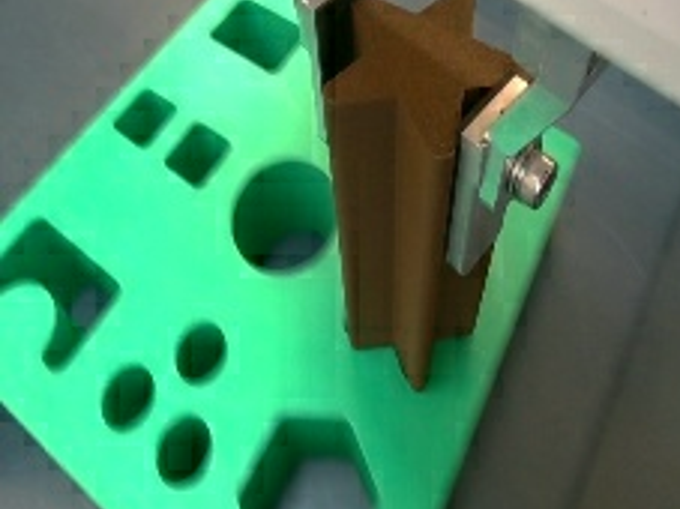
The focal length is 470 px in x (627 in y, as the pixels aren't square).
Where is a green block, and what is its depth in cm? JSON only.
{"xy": [166, 339], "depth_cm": 20.3}
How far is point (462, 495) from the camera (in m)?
0.23
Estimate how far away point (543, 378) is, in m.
0.25
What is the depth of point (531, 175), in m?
0.10
